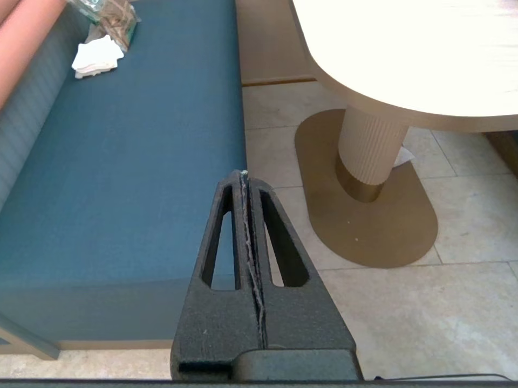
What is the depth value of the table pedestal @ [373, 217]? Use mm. 1133mm.
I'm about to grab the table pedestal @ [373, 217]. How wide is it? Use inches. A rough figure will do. 16in.
